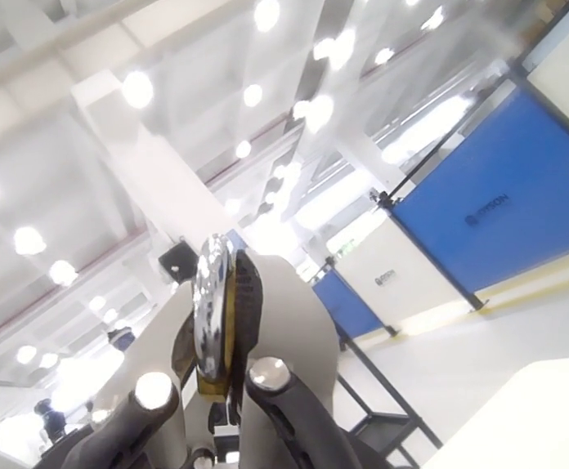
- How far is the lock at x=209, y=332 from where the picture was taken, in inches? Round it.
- About 5 inches
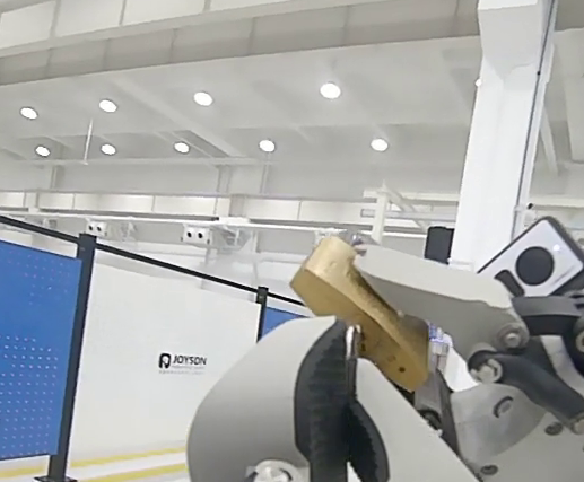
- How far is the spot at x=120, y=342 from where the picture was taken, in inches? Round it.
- About 111 inches
